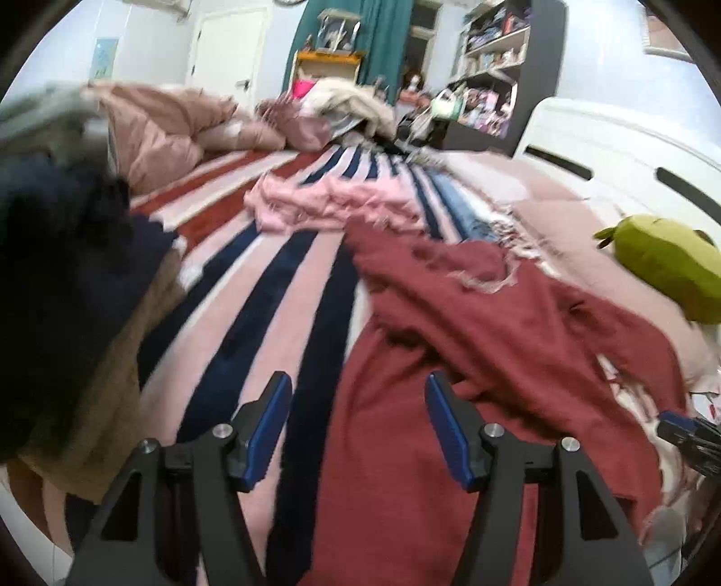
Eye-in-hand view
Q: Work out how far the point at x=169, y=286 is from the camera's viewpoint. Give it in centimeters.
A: Around 20 cm.
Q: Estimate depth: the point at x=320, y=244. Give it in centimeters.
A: Around 35 cm.
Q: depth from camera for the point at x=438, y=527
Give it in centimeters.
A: Around 11 cm.
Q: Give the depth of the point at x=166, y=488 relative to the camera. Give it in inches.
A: Around 2 in.
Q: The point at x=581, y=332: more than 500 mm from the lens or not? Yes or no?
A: No.
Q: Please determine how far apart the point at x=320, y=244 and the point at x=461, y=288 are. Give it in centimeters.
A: Around 19 cm.
